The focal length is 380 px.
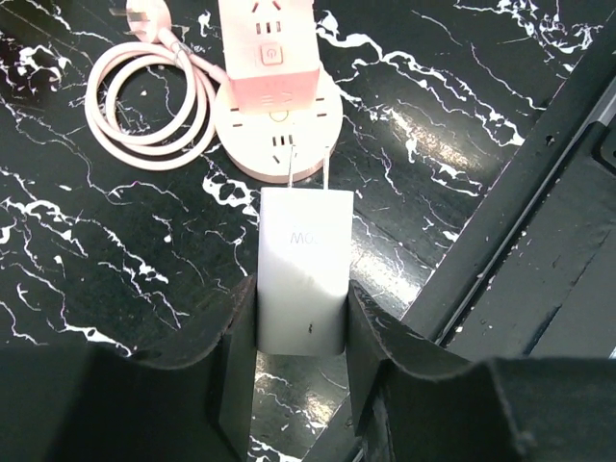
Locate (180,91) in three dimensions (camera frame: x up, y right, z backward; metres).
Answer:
(0.121, -0.110, -0.318)

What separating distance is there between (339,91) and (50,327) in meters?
0.309

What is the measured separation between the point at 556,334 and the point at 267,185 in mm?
275

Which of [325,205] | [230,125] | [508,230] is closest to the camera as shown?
[325,205]

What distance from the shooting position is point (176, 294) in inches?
12.06

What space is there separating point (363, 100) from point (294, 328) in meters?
0.248

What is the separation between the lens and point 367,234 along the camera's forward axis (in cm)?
31.7

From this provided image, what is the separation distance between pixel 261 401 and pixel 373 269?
142 millimetres

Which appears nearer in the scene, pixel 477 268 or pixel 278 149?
pixel 278 149

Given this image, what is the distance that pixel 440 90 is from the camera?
328 millimetres

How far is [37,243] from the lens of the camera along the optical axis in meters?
0.304

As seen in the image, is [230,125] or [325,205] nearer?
[325,205]

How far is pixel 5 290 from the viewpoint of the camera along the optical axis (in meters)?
0.301

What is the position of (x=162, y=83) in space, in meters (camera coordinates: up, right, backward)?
(0.129, -0.125, -0.318)

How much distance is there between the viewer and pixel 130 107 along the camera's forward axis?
31.5cm

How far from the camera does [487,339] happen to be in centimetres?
31.2

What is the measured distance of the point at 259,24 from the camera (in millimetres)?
234

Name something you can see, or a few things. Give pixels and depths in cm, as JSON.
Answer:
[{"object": "pink socket hub", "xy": [279, 106], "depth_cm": 28.1}, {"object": "white charger plug", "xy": [301, 260], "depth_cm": 13.1}]
